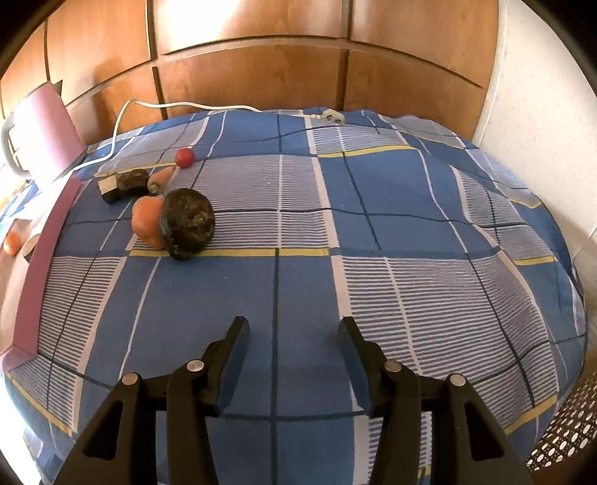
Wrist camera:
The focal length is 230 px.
From where the picture was taken, the small carrot at <159, 180> is about 207 mm away.
The camera depth at the dark block at <123, 185> is 193 mm.
Of the spot at pixel <213, 432> and the red ball at <185, 157>, the one nearer the lens is the spot at pixel <213, 432>.
The z-distance from the camera to the spot at pixel <439, 204> is 213 mm.
Of the spot at pixel <435, 257> and the spot at pixel <353, 74>, the one with the larger depth is the spot at pixel <353, 74>.
